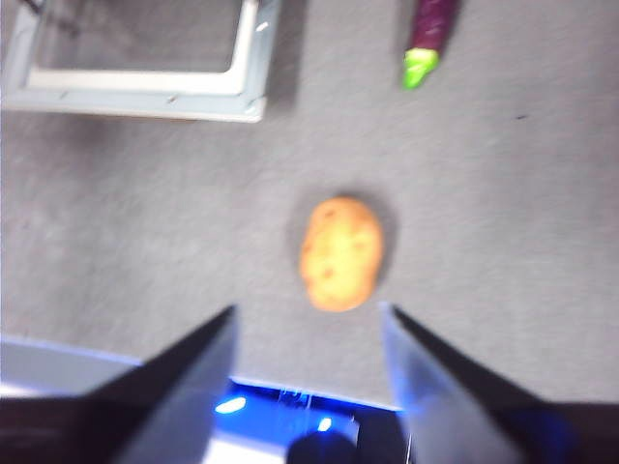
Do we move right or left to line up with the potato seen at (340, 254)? right
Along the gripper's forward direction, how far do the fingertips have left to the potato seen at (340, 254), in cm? 18.8
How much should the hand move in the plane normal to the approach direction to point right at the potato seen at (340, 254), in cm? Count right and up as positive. 1.9, -6.5
